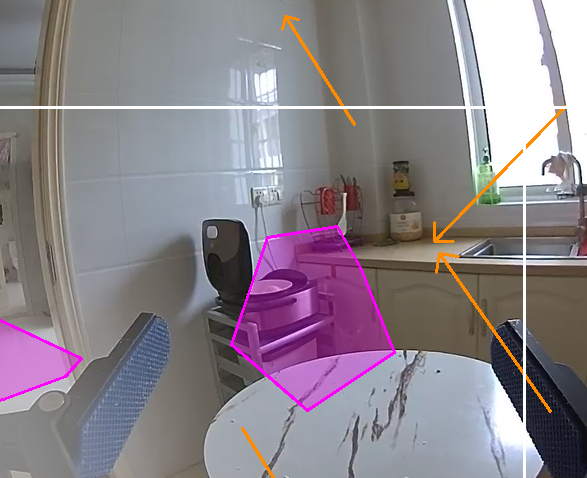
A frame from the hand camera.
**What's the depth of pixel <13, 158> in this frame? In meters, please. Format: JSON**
{"answer_m": 2.62}

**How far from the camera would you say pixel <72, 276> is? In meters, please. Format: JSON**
{"answer_m": 1.13}

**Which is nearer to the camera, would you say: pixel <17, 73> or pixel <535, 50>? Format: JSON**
{"answer": "pixel <535, 50>"}

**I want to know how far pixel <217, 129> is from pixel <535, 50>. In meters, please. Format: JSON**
{"answer_m": 1.53}

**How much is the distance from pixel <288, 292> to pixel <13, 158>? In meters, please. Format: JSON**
{"answer_m": 2.73}

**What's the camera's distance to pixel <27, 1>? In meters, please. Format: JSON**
{"answer_m": 2.00}

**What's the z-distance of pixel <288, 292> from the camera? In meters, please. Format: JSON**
{"answer_m": 1.49}

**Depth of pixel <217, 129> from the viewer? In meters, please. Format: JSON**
{"answer_m": 1.54}

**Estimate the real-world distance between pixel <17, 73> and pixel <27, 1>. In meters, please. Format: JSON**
{"answer_m": 0.82}

